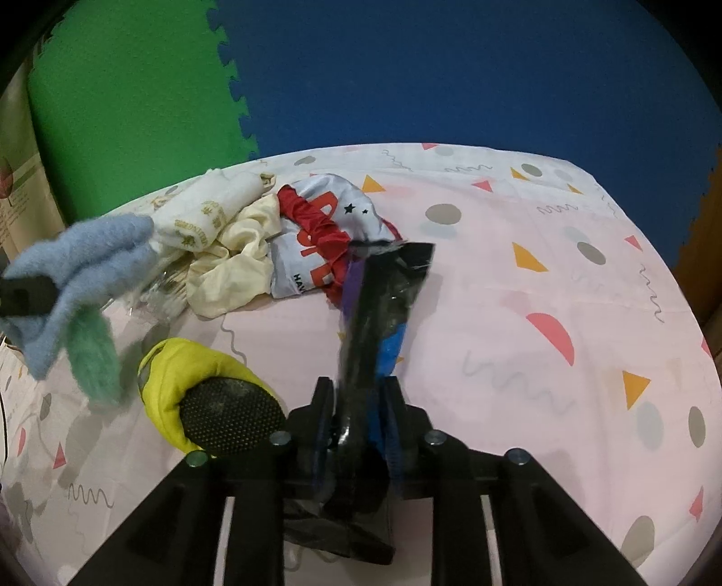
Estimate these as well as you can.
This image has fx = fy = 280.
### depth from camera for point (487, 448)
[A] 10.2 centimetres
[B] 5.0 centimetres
[A]

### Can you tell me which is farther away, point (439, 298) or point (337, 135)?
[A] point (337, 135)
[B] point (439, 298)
[A]

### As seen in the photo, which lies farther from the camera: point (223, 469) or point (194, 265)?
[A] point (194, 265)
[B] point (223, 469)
[A]

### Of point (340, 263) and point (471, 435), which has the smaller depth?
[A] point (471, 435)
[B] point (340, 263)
[A]

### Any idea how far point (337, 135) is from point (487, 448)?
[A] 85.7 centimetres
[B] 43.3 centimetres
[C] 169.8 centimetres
[B]

